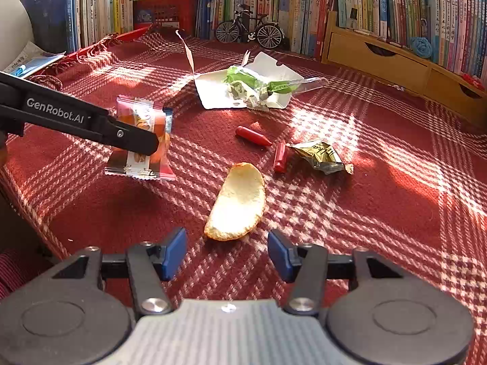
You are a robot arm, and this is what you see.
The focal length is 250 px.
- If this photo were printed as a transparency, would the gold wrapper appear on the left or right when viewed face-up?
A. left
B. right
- B
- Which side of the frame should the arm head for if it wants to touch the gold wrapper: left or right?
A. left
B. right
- B
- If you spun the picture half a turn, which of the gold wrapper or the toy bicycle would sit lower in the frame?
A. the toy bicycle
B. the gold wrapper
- A
